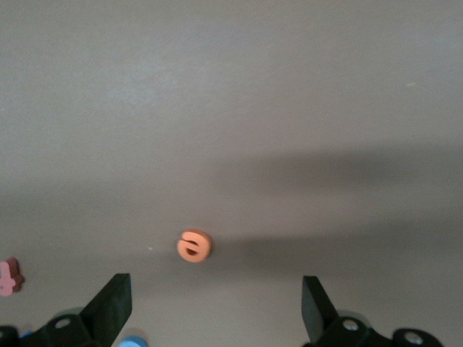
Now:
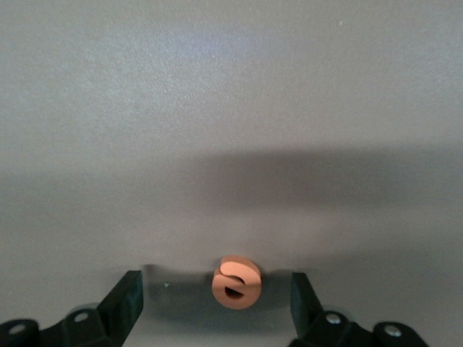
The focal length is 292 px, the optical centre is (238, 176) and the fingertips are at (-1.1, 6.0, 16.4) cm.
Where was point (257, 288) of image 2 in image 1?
[206, 248]
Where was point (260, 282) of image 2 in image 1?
[208, 244]
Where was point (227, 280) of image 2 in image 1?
[187, 243]
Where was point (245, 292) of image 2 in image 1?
[198, 251]
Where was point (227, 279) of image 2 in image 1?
[187, 243]
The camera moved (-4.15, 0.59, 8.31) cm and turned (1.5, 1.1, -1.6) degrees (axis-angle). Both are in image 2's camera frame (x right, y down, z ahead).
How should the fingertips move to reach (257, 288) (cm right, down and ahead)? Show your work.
Match in image 1: (206, 248)
Lens distortion: small
Corrected for the turn = (206, 248) rotated by (-1.5, -1.1, 1.6) degrees = (198, 255)
Disparity in x = 198 - 257 = -59 px
Pixels from centre = 198 - 238 = -40 px
Depth = (focal length * move right - pixels from centre * move ahead) / disparity = (292 * (-4.15) - (-40) * 8.31) / (-59) = (-1211.8 - (-332.4)) / (-59) = -879.4 / (-59) = 14.9 cm
Right of the camera = (x - centre x) * depth / focal length = (257 - 238) * 14.9 / 292 = 1.0 cm
Down from the camera = (y - centre y) * depth / focal length = (288 - 176) * 14.9 / 292 = 5.7 cm
Offset = (right, down, depth) - fingertips = (1.0, 5.7, 14.9) - (-1.1, 6.0, 16.4) = (2.1, -0.3, -1.5) cm
Would closing now pinch that exact spot? maybe
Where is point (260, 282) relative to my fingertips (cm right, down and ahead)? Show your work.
Match in image 1: (208, 244)
Lens distortion: small
Corrected for the turn = (208, 244) rotated by (-1.5, -1.1, 1.6) degrees = (200, 251)
Disparity in x = 200 - 260 = -60 px
Pixels from centre = 200 - 238 = -38 px
Depth = (focal length * move right - pixels from centre * move ahead) / disparity = (292 * (-4.15) - (-38) * 8.31) / (-60) = (-1211.8 - (-315.78)) / (-60) = -896.02 / (-60) = 14.9 cm
Right of the camera = (x - centre x) * depth / focal length = (260 - 238) * 14.9 / 292 = 1.1 cm
Down from the camera = (y - centre y) * depth / focal length = (282 - 176) * 14.9 / 292 = 5.4 cm
Offset = (right, down, depth) - fingertips = (1.1, 5.4, 14.9) - (-1.1, 6.0, 16.4) = (2.2, -0.6, -1.5) cm
Would closing now pinch that exact spot? maybe
